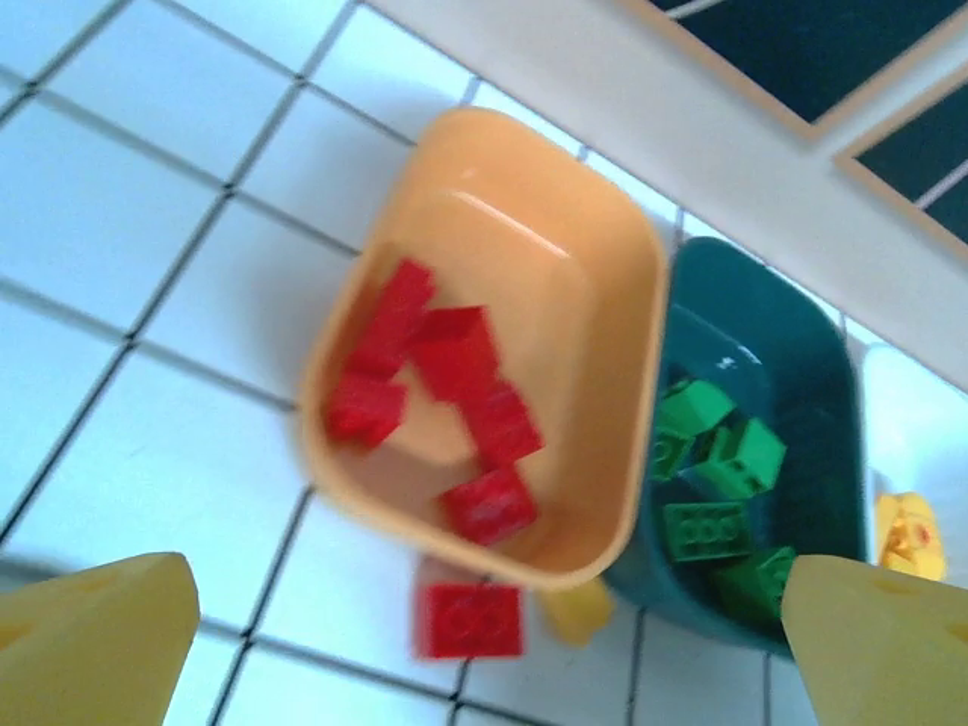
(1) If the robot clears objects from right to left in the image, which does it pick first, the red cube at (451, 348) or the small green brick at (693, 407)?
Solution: the small green brick
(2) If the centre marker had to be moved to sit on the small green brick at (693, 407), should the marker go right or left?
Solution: right
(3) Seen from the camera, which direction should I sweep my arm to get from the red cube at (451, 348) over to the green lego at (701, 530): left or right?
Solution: right
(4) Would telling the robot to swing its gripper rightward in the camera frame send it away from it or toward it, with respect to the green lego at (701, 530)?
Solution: toward it
